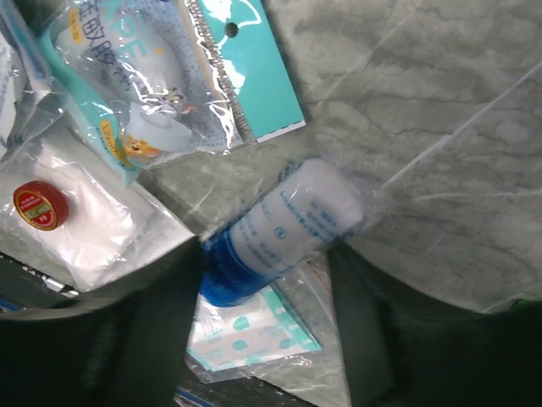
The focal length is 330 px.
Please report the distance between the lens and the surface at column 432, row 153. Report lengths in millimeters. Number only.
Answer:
121
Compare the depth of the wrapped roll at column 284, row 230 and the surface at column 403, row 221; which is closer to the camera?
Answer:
wrapped roll at column 284, row 230
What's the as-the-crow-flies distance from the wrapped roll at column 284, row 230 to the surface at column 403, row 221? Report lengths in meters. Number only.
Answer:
0.05
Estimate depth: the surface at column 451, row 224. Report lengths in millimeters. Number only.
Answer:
133
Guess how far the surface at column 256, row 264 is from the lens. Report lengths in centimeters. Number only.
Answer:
12
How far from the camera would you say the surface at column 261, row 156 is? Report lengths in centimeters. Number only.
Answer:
14
